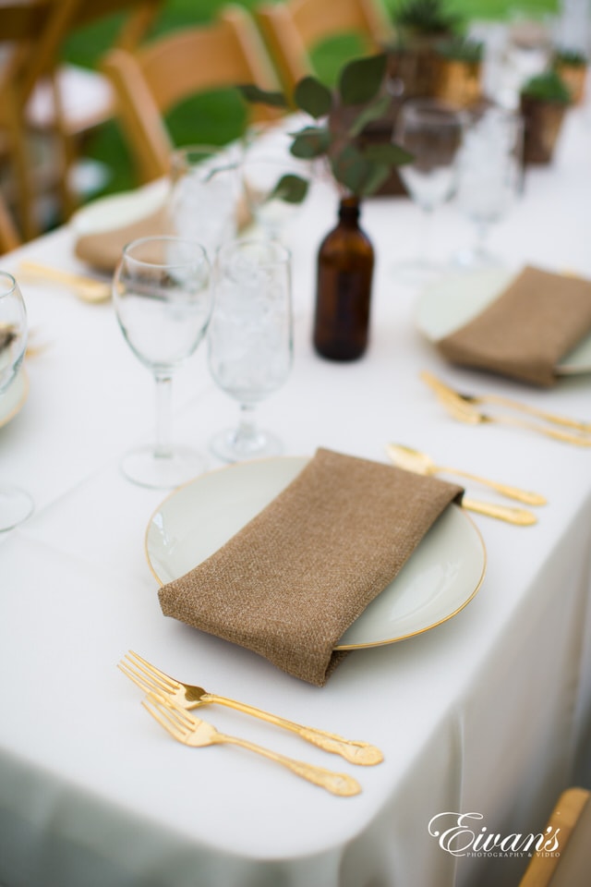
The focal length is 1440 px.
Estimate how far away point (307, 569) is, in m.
1.04
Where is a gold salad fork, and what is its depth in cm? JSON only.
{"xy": [202, 698], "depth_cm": 95.4}
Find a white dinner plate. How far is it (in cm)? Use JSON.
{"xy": [257, 487], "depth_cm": 115.0}
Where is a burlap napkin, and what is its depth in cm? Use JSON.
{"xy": [311, 560], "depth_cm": 104.6}
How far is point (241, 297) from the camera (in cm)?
118.4
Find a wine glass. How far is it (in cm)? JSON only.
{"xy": [162, 338], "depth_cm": 115.7}
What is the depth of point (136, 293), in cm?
114.6
